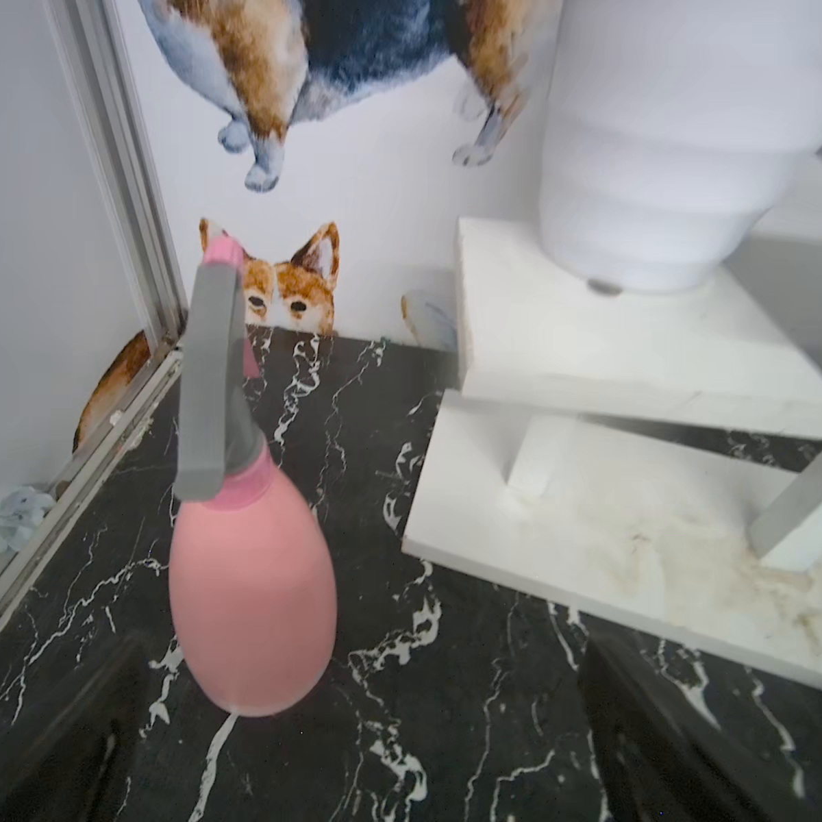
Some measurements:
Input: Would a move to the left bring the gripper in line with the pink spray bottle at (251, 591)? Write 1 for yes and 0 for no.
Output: 1
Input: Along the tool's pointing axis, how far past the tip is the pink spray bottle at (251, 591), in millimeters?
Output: 63 millimeters
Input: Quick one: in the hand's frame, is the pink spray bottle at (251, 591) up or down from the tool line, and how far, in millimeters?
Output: 52 millimeters down
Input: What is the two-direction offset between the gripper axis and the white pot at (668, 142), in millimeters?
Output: 117 millimeters right; 91 millimeters up
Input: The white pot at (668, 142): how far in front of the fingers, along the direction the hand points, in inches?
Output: 5.4 inches
